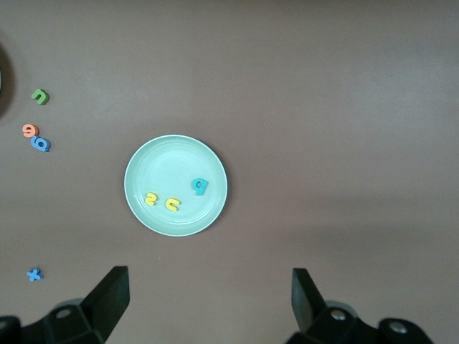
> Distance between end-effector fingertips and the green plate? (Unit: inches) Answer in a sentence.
The distance from the fingertips to the green plate is 15.9 inches.
